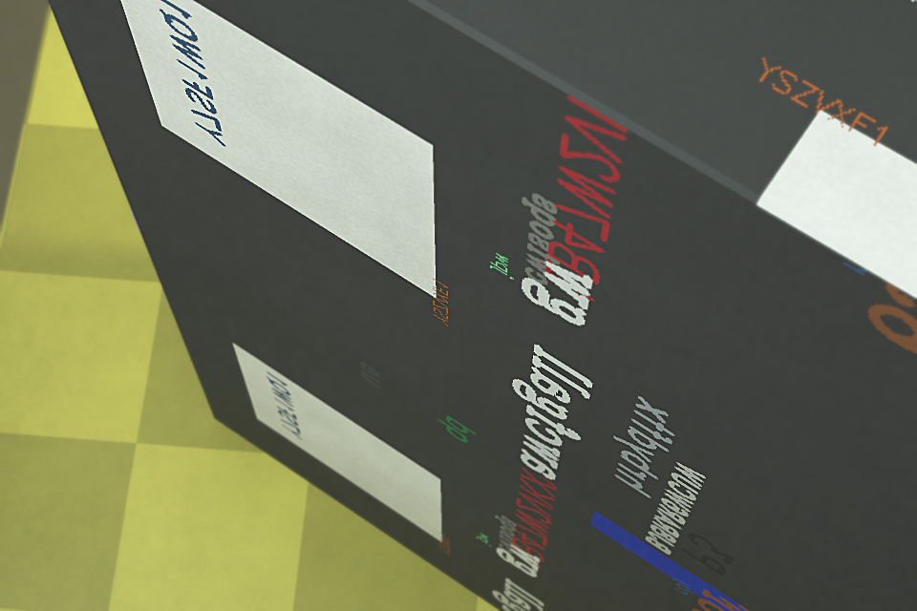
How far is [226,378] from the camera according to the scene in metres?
0.422

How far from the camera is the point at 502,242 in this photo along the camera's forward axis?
244 millimetres

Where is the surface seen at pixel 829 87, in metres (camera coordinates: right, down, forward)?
(0.044, -0.026, 0.196)

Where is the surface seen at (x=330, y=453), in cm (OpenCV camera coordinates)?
(-3.3, 3.8, 42.1)

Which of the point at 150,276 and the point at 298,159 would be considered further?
the point at 150,276

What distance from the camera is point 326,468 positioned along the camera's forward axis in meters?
0.437

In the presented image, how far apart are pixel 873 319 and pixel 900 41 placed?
34 millimetres

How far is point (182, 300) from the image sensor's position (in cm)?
38.5

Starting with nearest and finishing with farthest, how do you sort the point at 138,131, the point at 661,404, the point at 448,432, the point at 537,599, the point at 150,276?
the point at 661,404
the point at 138,131
the point at 448,432
the point at 537,599
the point at 150,276

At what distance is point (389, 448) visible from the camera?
14.98 inches

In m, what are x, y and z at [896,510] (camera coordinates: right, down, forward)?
(0.063, 0.029, 0.237)

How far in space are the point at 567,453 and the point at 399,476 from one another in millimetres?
98

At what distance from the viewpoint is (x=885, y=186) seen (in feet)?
0.627

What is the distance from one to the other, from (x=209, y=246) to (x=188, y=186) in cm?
2.6

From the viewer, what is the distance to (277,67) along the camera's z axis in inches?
9.54

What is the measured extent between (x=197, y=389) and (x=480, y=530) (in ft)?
0.395

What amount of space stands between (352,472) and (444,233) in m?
0.177

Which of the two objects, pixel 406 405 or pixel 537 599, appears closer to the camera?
pixel 406 405

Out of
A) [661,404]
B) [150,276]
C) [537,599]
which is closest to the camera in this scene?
[661,404]

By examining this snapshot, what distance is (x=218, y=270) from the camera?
0.347 m

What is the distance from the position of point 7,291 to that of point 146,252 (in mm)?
42

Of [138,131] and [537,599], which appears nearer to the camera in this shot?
[138,131]

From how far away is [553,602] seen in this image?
0.406 m
